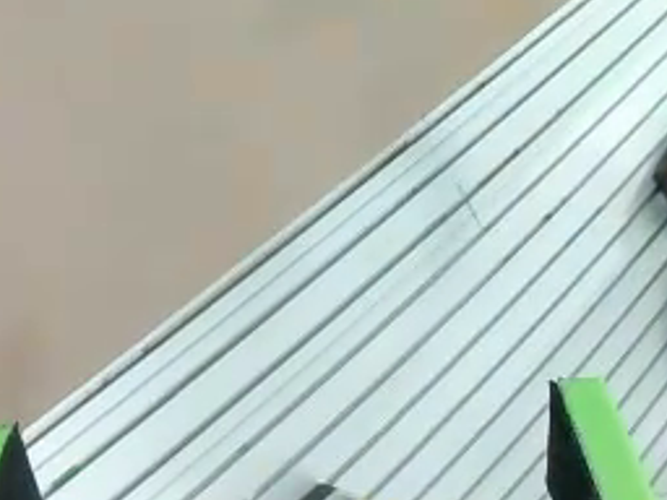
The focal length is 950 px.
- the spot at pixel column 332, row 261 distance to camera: 630mm
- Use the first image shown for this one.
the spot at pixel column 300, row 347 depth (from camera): 618mm
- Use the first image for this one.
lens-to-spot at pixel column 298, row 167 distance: 453mm
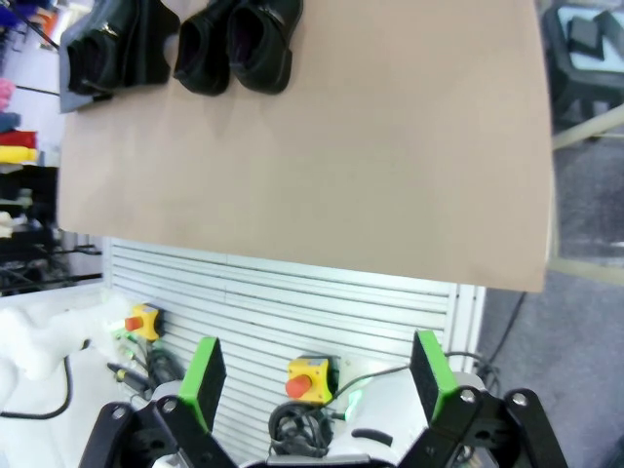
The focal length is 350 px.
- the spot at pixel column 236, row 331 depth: 778mm
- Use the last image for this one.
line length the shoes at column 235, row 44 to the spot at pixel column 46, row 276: 3395mm
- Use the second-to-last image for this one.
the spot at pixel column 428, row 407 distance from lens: 675mm
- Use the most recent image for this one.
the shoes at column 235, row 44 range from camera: 465mm
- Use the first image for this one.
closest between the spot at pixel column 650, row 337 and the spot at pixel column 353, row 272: The spot at pixel column 353, row 272
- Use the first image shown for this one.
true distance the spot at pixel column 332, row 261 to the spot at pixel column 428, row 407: 135mm
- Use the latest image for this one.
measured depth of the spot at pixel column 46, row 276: 2733mm
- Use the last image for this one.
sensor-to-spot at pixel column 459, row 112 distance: 418mm
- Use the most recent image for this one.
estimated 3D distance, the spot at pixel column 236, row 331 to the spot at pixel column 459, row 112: 634mm
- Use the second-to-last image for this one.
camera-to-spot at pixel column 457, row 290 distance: 691mm
